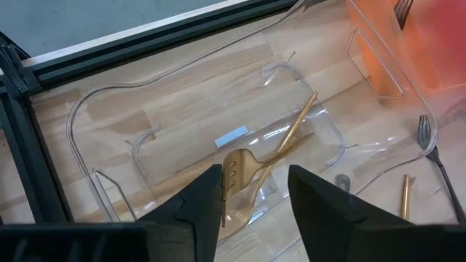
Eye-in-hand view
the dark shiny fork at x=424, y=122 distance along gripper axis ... 8 in.
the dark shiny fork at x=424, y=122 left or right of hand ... Right.
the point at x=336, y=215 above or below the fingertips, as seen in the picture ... Below.
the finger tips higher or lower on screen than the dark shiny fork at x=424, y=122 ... Lower.
